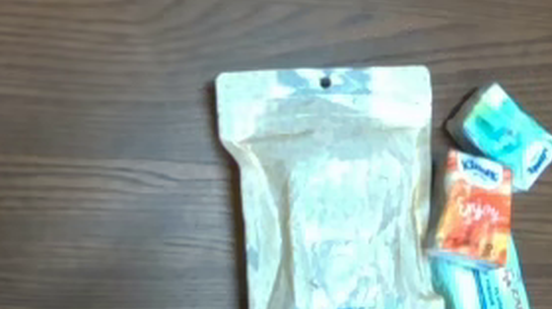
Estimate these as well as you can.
Prompt: Give me a length estimate for the small orange carton.
[A] 3 inches
[B] 6 inches
[C] 1 inch
Response: [A] 3 inches

Prompt: Ignore everything else; how wide is the small orange carton?
[A] 2 inches
[B] 1 inch
Response: [A] 2 inches

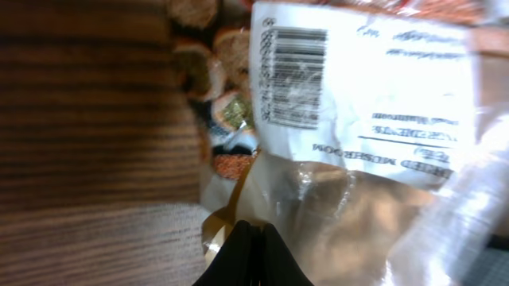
Prompt: Ignore everything else; how wide is the barcode? No need to be exact.
Response: 1 inch

